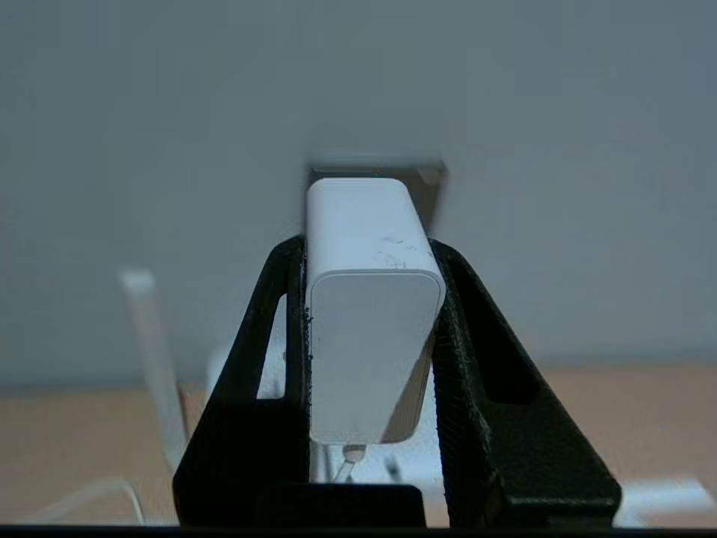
1. Distance of the spot at (x=27, y=461) from the lens, in cm?
Around 32.3 cm.
2. what is the distance from camera to the spot at (x=638, y=246) minus the distance to the spot at (x=166, y=140)
Give it in cm.
Around 10.3 cm, I think.
3. What's the camera depth reading for the wall socket at (x=432, y=184), in cm?
Somewhere near 30.5 cm.
4. How far apart are the spot at (x=685, y=492) and the wall socket at (x=432, y=184) in real space, point to point, in cm?
I get 28.7 cm.
5. Which would the camera see as farther away: the spot at (x=131, y=33) or the spot at (x=618, y=245)?
That would be the spot at (x=618, y=245).
